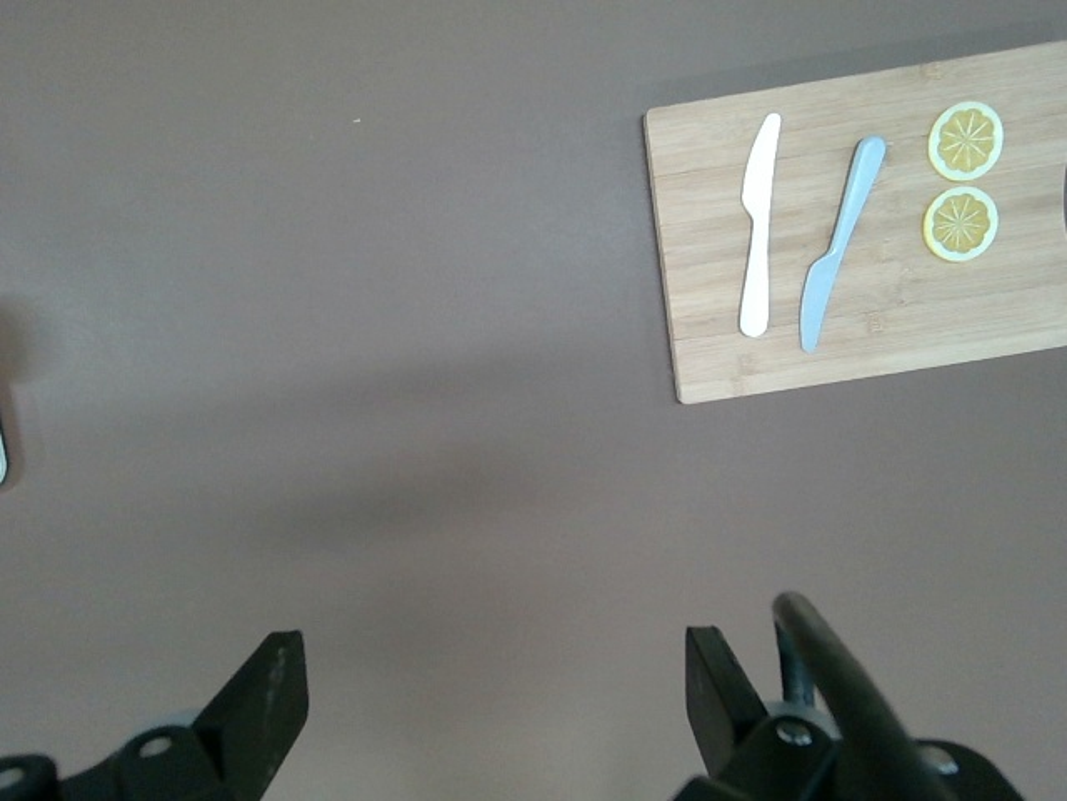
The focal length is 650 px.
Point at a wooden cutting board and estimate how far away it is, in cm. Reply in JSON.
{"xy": [867, 234], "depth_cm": 51.5}
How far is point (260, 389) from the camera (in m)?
0.553
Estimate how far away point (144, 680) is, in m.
0.601
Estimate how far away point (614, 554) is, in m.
0.576
